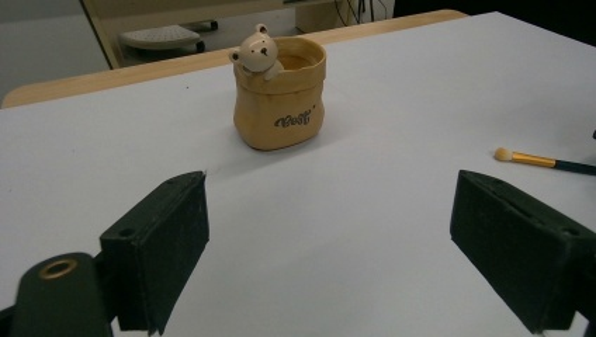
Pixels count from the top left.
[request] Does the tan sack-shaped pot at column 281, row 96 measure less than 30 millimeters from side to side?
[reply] No
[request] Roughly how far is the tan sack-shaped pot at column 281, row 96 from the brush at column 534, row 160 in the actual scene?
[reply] 233 millimeters
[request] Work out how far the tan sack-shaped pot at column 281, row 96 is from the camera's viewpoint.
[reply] 246 millimeters
